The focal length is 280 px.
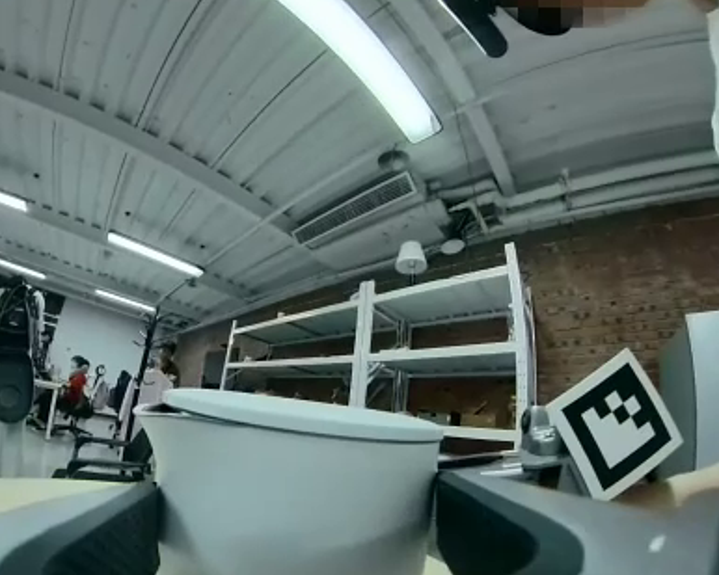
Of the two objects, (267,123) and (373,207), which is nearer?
(267,123)

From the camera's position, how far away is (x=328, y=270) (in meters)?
3.416

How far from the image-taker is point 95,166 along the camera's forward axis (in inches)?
78.29

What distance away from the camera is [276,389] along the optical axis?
10.209 feet

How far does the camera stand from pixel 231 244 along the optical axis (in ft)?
10.002

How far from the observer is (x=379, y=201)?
2.277 m

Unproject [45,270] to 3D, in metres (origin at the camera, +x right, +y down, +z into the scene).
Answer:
(-5.237, -0.638, 3.059)

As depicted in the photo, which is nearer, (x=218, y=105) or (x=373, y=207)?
(x=218, y=105)

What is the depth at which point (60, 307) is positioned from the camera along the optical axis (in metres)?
3.478

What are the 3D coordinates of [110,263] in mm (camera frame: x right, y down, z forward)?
(-3886, -596, 3471)

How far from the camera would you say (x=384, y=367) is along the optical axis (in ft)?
6.684

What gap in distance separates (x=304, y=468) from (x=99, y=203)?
3.892 meters

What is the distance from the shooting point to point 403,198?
7.196 ft

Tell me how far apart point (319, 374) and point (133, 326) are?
4.252m

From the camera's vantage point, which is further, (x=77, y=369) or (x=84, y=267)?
(x=84, y=267)

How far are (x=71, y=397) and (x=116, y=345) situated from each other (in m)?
1.977

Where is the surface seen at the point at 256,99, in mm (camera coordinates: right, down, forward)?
(-637, -1337, 1759)

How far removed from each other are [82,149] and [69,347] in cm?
383.5

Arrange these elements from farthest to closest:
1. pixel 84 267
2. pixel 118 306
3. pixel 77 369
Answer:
pixel 118 306 > pixel 84 267 > pixel 77 369

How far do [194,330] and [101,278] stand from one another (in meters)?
2.031

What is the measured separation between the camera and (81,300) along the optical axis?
3.710 m

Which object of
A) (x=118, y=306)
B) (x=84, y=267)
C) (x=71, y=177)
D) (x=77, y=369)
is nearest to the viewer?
(x=71, y=177)

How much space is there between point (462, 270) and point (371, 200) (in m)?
0.957
